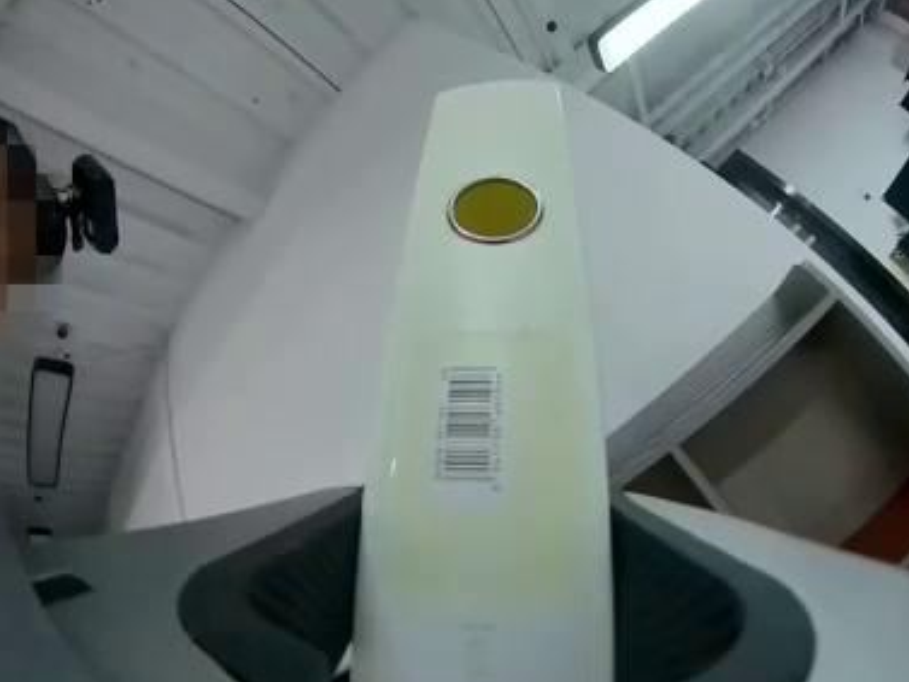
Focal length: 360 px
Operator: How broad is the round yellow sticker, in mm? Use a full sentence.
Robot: The breadth of the round yellow sticker is about 29 mm.
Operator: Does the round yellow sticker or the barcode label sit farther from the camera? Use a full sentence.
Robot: In this photo, of the round yellow sticker and the barcode label, the more distant one is the round yellow sticker.
